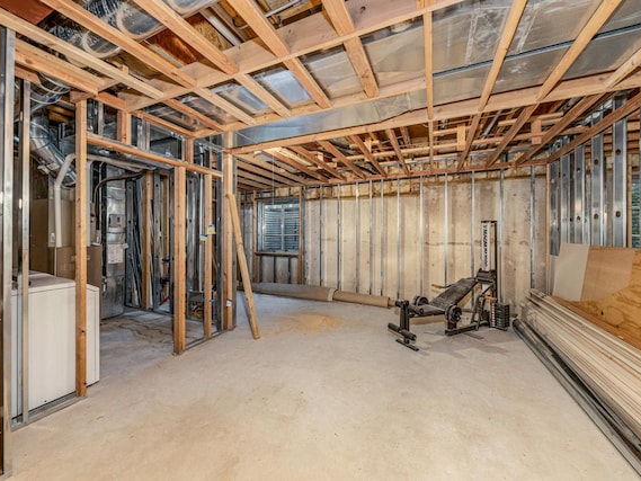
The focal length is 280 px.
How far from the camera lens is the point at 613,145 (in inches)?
122

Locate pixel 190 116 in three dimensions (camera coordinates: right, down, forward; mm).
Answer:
(-1348, -1281, 2800)

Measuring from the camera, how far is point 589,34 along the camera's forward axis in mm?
1739

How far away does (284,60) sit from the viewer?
1.91 metres

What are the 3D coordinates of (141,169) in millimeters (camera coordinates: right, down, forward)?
(-2968, -1172, 4430)

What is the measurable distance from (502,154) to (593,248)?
2166 millimetres

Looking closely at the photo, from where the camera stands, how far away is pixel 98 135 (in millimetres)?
2356

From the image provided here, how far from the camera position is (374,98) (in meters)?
2.44

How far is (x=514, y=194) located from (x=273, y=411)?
5088 millimetres

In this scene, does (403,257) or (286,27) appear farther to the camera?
(403,257)

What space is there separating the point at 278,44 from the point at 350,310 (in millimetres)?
4395

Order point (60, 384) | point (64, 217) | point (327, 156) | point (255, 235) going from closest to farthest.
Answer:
point (60, 384)
point (64, 217)
point (327, 156)
point (255, 235)

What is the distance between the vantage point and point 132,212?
490 centimetres

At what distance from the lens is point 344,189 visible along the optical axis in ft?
20.3

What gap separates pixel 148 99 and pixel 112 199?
9.28 feet

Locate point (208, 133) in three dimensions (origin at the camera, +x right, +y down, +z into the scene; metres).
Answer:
(-1.32, -1.26, 3.19)

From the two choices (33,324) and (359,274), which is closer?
(33,324)

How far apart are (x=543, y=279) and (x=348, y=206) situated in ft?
12.0

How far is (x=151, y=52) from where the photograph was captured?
1824 millimetres

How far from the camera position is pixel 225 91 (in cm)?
240

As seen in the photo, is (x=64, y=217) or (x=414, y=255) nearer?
(x=64, y=217)

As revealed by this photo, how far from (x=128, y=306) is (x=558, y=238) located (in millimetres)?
7286

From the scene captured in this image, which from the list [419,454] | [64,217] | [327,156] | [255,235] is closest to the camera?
[419,454]
